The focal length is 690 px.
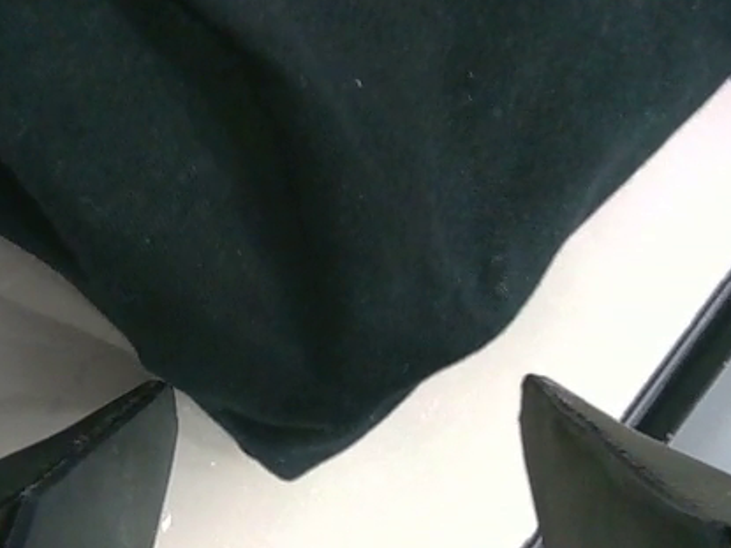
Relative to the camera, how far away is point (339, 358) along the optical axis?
4.55 inches

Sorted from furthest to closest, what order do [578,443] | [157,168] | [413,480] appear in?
[413,480]
[578,443]
[157,168]

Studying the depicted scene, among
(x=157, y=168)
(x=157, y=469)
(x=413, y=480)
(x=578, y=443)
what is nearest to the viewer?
(x=157, y=168)

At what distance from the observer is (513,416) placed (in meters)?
0.22

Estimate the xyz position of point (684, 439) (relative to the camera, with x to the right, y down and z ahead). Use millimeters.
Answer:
(133, 69, 287)

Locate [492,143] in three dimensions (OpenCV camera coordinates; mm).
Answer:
(21, -22, 119)

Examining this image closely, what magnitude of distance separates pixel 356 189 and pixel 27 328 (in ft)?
0.23

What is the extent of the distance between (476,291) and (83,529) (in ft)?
0.25

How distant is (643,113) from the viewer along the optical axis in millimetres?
128

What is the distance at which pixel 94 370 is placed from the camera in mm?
136

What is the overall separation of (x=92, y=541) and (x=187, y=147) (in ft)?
0.20

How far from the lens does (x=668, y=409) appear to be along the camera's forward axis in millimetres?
280

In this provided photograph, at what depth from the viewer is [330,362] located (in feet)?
0.38

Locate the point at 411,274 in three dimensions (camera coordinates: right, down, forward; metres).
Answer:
(0.007, 0.000, 0.113)

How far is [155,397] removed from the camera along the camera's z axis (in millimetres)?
131

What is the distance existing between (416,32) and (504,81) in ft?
0.07

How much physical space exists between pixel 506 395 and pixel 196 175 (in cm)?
14.7

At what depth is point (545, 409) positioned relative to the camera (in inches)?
5.06

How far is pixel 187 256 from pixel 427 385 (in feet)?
0.36

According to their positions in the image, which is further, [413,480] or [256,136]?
[413,480]

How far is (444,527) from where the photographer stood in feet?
0.72

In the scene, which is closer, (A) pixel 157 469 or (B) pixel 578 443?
(B) pixel 578 443

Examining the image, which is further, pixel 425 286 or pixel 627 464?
pixel 425 286
